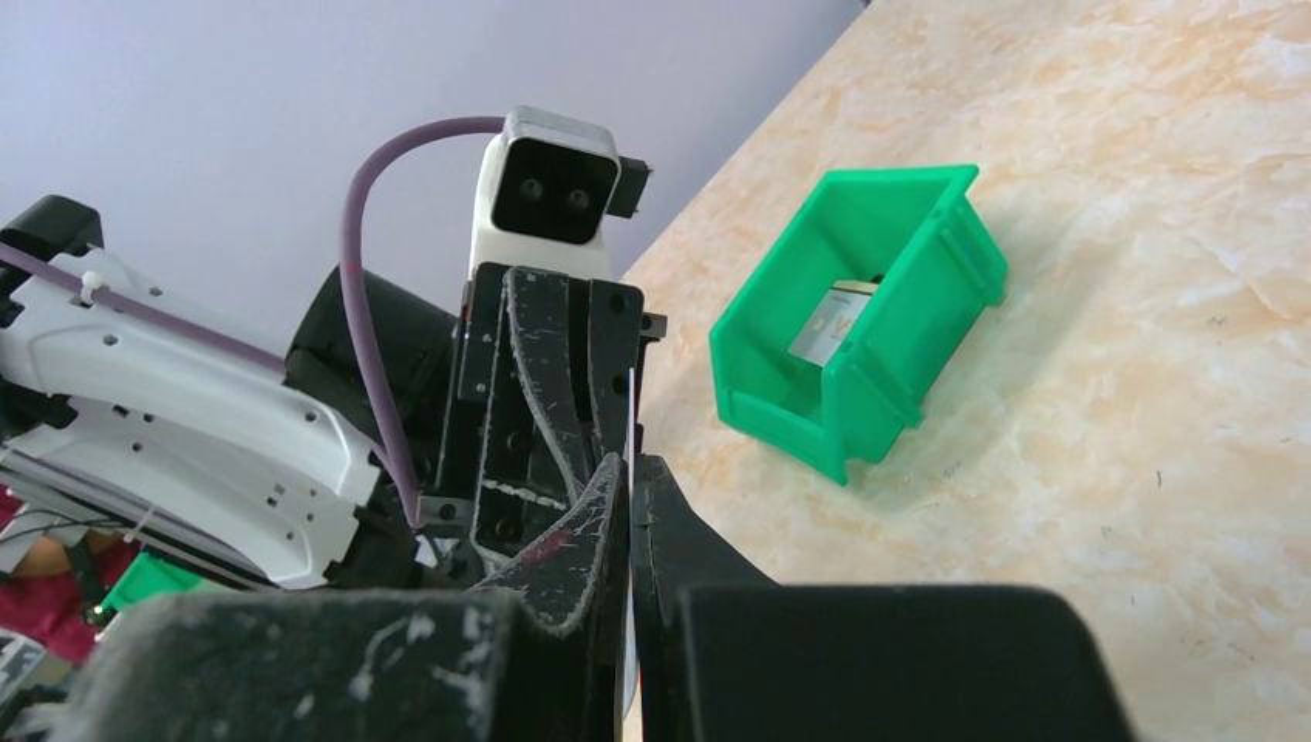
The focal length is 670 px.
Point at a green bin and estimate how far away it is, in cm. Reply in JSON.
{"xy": [885, 228], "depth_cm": 43.5}
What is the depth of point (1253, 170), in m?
0.331
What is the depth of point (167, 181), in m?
0.637
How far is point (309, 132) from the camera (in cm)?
65.8
